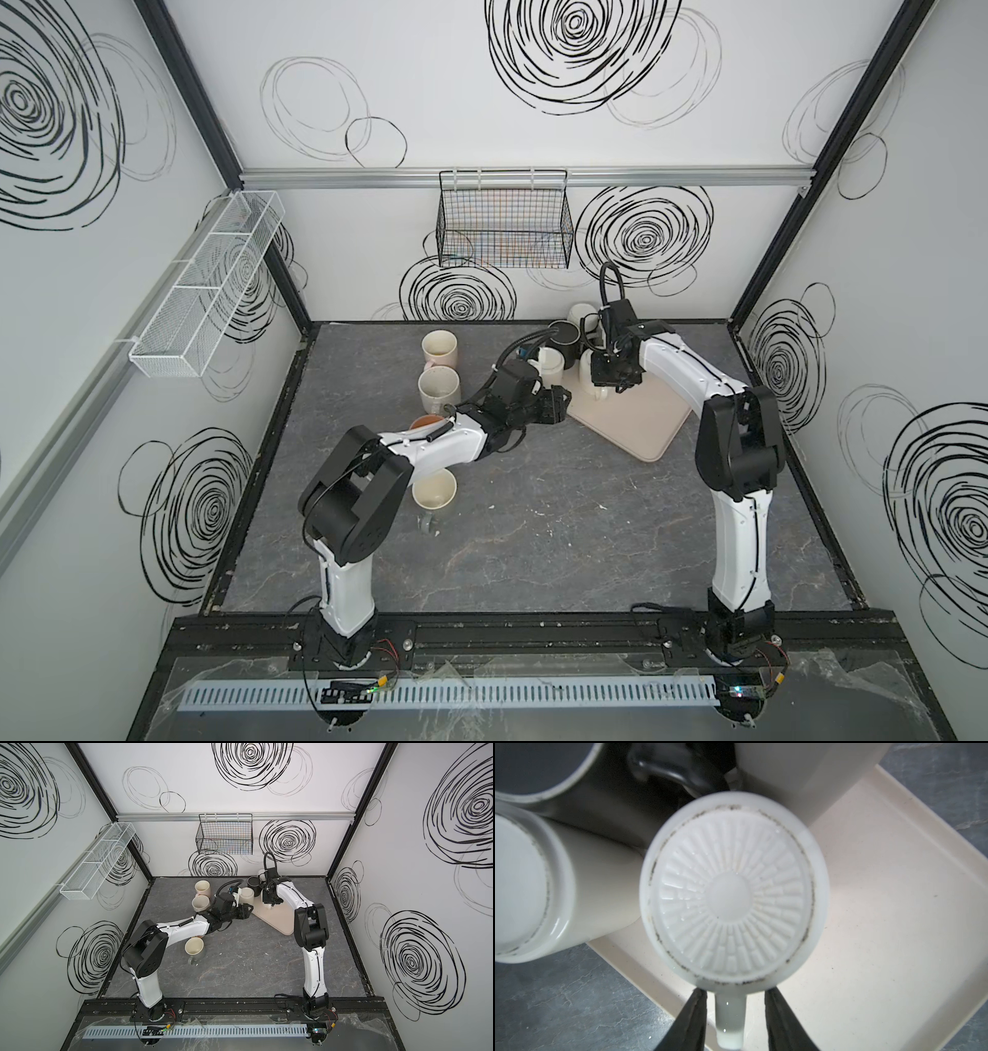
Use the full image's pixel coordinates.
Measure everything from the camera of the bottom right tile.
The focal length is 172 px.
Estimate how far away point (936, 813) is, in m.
0.150
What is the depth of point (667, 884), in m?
0.076
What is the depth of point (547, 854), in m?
0.086
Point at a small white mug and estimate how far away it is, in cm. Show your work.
Pixel: (732, 892)
Edge pixels: (675, 972), (792, 814)
Span in pixels = √((792 − 675)² + (972 − 814)²) = 197 px
Actual span ≈ 8.3 cm
Depth = focal length × actual span ÷ span in pixels = 172 × 8.3 ÷ 197 = 7.2 cm
